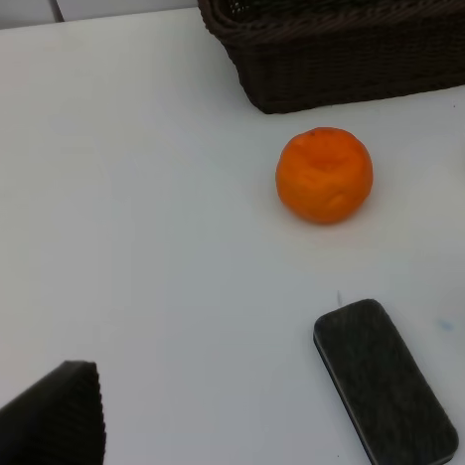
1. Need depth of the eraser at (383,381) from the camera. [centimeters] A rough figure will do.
Maybe 40 centimeters.
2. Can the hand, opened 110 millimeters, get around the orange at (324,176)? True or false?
true
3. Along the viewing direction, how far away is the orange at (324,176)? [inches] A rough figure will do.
18 inches, roughly.
